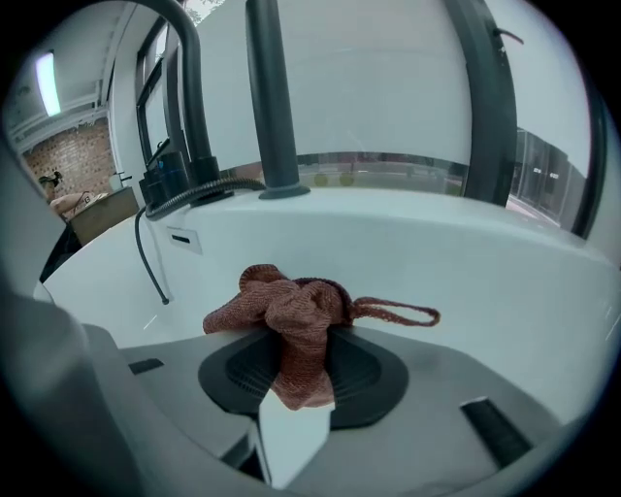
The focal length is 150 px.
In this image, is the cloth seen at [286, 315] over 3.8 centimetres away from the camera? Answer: Yes.
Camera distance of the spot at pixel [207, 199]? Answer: About 12.9 centimetres.
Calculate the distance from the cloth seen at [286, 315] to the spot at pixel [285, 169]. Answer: About 9.5 centimetres.
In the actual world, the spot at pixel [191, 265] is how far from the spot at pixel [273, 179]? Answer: About 15.2 centimetres.
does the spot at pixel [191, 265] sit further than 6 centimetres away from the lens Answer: Yes.
